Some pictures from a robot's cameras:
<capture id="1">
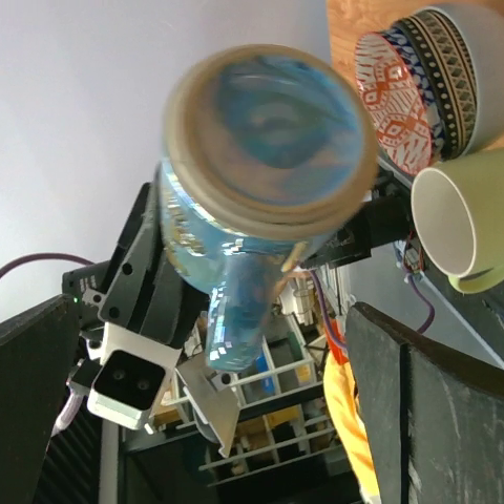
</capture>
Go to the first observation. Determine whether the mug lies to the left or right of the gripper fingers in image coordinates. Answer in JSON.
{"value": "right"}
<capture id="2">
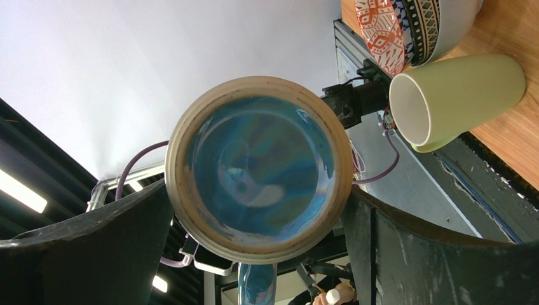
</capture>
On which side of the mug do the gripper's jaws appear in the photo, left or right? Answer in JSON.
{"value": "left"}
